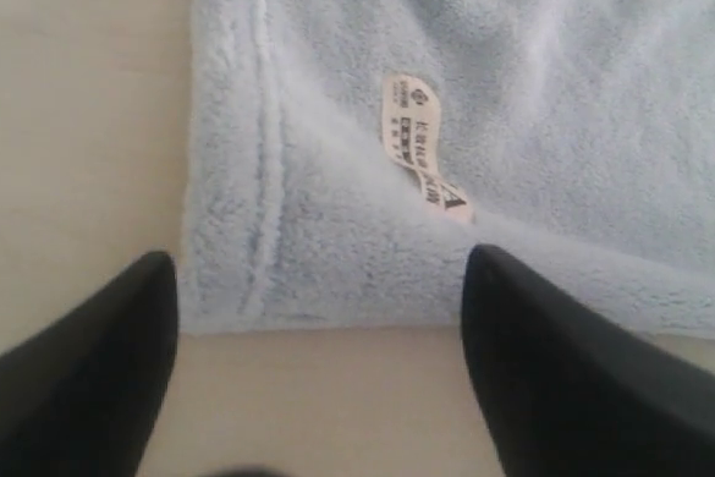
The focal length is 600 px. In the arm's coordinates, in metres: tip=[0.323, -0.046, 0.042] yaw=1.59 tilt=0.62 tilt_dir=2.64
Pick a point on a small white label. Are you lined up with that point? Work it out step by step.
Small white label: pixel (412, 107)
Going straight down, the gripper lands at: (286, 308)
Error right in the picture: about 0.050 m
Error up in the picture: about 0.062 m
Picture right, in the arm's axes = (cos(yaw), sin(yaw)) = (cos(1.59), sin(1.59)) = (-0.019, 1.000)
Picture up, in the arm's axes = (-sin(yaw), cos(yaw)) = (-1.000, -0.019)
Move = error right * picture right + error up * picture up = 0.050 * (-0.019, 1.000) + 0.062 * (-1.000, -0.019) = (-0.063, 0.049) m
Goal = tip + move = (0.323, -0.046) + (-0.063, 0.049) = (0.260, 0.003) m
Length of the move = sqrt((-0.063)^2 + 0.049^2) = 0.080 m
Lined up (within 0.02 m)? 0.080 >= 0.02, so no
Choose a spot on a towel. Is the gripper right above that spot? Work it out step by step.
Towel: pixel (550, 14)
Going straight down, the gripper lands at: (286, 308)
Error right in the picture: about 0.108 m
Error up in the picture: about 0.103 m
Picture right, in the arm's axes = (cos(yaw), sin(yaw)) = (cos(1.59), sin(1.59)) = (-0.019, 1.000)
Picture up, in the arm's axes = (-sin(yaw), cos(yaw)) = (-1.000, -0.019)
Move = error right * picture right + error up * picture up = 0.108 * (-0.019, 1.000) + 0.103 * (-1.000, -0.019) = (-0.105, 0.106) m
Goal = tip + move = (0.323, -0.046) + (-0.105, 0.106) = (0.218, 0.060) m
Length of the move = sqrt((-0.105)^2 + 0.106^2) = 0.149 m
Lined up (within 0.02 m)? 0.149 >= 0.02, so no
